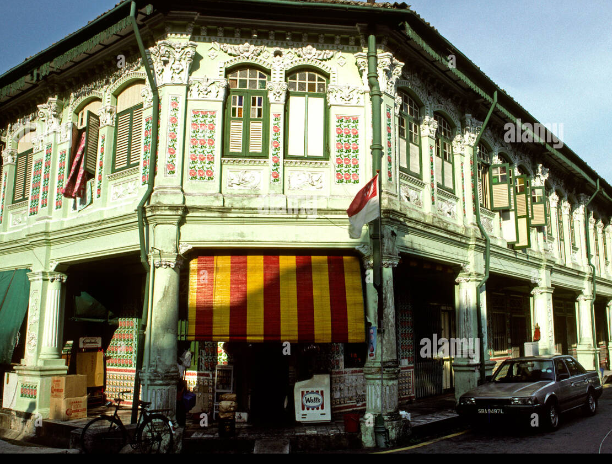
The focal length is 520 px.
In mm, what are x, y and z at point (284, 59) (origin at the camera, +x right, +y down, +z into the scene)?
(-489, -3927, 11818)

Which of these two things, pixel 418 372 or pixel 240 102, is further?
pixel 418 372

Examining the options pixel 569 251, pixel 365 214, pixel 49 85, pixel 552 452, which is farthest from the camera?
pixel 569 251

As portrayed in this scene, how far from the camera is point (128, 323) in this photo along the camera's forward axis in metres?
15.1

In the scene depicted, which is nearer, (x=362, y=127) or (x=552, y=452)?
(x=552, y=452)

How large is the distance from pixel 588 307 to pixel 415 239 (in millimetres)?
15912

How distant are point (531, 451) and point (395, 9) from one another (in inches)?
366

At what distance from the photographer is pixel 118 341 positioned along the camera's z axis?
49.8ft

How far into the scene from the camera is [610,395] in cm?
1827

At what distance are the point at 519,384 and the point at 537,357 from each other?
1.20 meters

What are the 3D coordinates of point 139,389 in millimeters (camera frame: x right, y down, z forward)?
(-3556, 3348, 10931)

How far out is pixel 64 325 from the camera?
546 inches

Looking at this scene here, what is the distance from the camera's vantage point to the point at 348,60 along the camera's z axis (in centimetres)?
1207

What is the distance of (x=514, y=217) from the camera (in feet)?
56.6

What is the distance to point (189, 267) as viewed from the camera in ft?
37.0

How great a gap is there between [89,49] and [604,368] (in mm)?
28121

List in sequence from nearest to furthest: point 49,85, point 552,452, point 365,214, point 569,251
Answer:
point 552,452, point 365,214, point 49,85, point 569,251

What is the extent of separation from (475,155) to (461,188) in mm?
1170

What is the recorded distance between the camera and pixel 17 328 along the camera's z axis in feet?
43.3

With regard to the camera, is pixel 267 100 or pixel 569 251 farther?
pixel 569 251

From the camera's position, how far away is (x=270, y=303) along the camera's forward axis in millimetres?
10554

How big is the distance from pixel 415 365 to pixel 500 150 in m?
7.80
